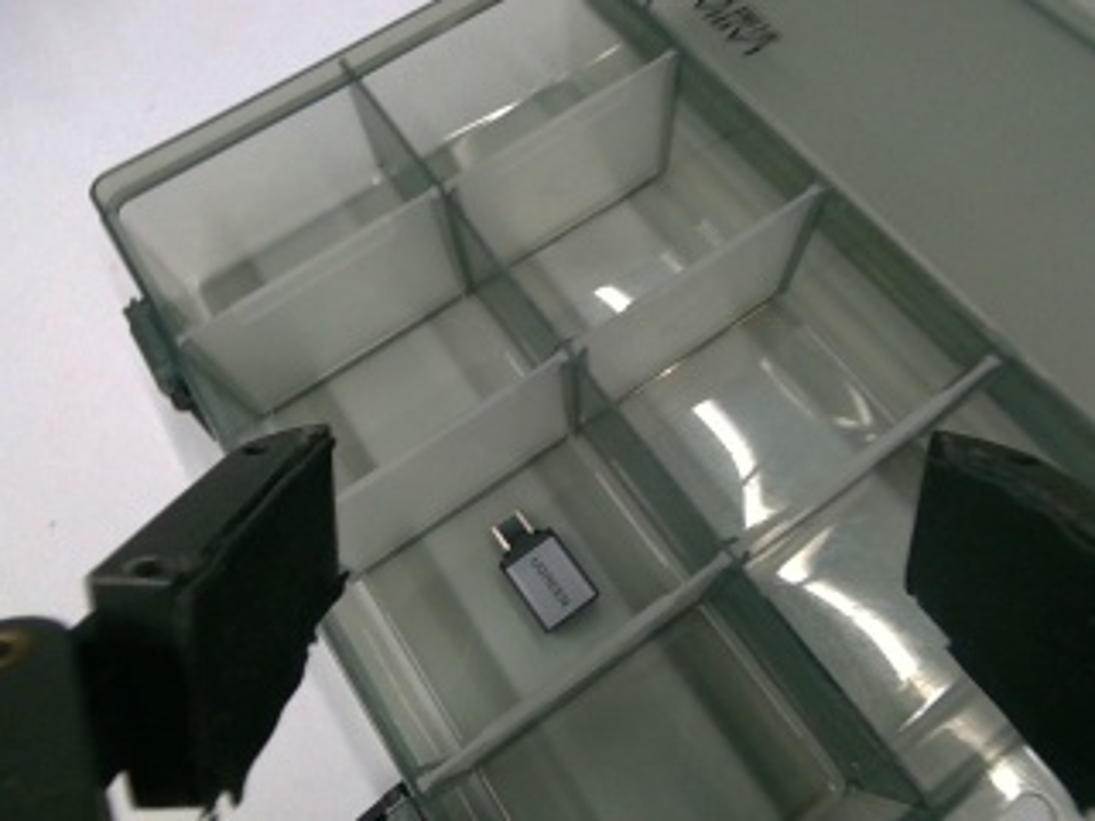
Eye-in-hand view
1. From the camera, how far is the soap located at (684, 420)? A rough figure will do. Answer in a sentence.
I can't find the soap in this picture.
2. Point to the compartment box.
(648, 343)
3. Depth estimate for the small dark adapter, please. A rough figure will do. Tell me briefly.
Maybe 16 cm.
4. Where in the image do you see the hinged lid, and how far from the camera (in centimeters)?
(1007, 206), 19 cm
